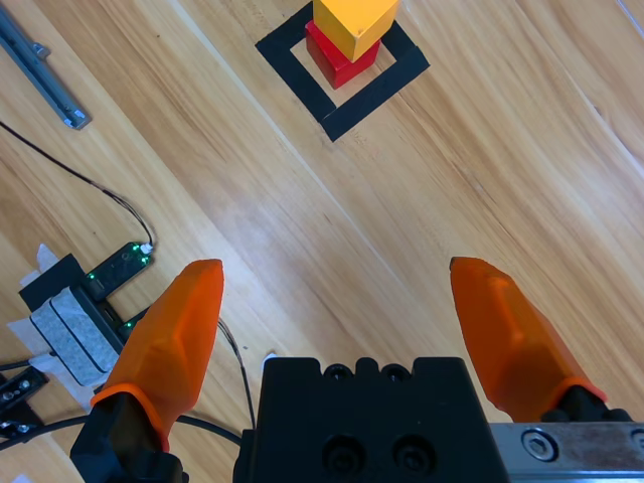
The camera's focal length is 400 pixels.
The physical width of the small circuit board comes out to 2.3 centimetres.
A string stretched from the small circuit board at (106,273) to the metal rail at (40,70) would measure 16.6 centimetres.
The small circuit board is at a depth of 31.6 centimetres.
